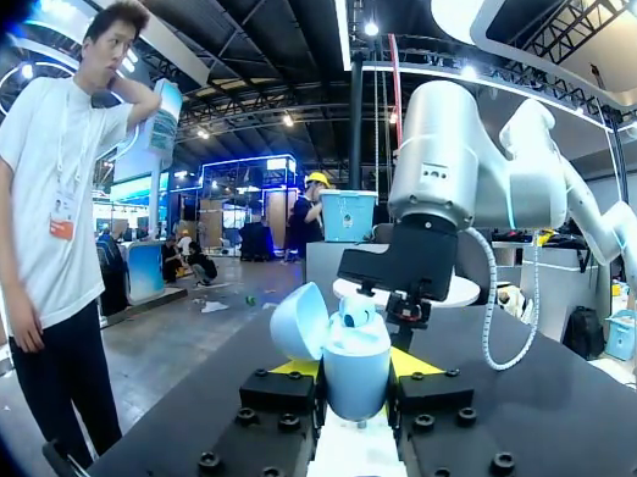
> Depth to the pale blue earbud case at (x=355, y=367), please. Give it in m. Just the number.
0.084
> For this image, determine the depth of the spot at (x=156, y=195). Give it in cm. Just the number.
311.2
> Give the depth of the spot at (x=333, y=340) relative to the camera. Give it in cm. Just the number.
9.1
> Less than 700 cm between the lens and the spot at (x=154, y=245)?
Yes.
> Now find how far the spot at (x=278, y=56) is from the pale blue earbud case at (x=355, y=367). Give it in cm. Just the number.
504.3
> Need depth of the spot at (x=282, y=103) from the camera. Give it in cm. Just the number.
510.6
